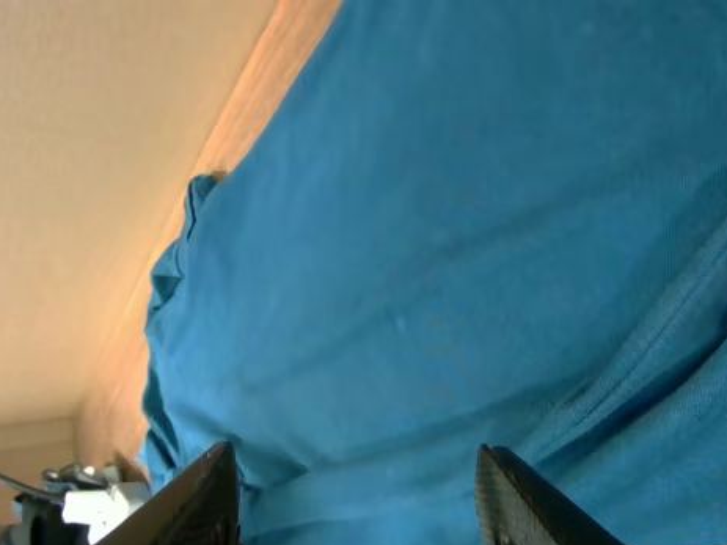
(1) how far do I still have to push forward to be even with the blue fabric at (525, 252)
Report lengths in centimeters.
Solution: 16.4
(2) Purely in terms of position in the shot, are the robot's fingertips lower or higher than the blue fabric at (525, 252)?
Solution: Lower.
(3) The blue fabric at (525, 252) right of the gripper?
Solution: Yes.
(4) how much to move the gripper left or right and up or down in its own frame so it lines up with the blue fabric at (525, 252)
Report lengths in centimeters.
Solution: right by 7.6, down by 2.0
